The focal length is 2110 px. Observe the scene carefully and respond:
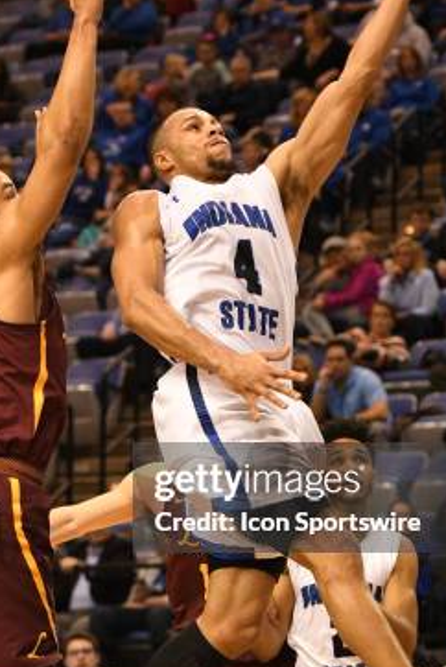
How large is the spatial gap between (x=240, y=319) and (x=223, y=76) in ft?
39.0

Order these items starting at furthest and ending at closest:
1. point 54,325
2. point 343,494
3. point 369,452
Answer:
point 369,452, point 343,494, point 54,325

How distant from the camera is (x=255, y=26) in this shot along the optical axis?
1911cm

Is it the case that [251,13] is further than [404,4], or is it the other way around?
[251,13]

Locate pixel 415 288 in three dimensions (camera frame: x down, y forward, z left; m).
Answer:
(-0.31, 14.52, -1.32)

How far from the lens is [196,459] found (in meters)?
6.63

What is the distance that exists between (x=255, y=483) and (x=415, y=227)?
9.18 meters

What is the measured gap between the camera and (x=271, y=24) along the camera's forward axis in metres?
18.9

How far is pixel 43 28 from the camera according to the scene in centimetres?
2226

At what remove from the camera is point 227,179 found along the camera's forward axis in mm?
7018

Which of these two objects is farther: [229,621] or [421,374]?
[421,374]

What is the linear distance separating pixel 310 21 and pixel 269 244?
11.0 m

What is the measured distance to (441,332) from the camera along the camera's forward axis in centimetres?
1447

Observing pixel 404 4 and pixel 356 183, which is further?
pixel 356 183

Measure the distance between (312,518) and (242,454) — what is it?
294 millimetres

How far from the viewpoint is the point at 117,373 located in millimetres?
15417

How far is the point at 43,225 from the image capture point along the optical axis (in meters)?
5.86

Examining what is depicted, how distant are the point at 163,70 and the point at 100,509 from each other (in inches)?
493

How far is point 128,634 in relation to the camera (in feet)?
39.7

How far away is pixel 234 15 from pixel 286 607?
11.9 meters

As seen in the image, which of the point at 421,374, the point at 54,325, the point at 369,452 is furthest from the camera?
the point at 421,374

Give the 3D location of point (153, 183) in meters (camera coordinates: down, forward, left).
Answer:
(-1.24, 17.44, 0.57)

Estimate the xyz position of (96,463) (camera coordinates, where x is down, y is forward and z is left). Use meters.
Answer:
(0.95, 15.51, 0.93)
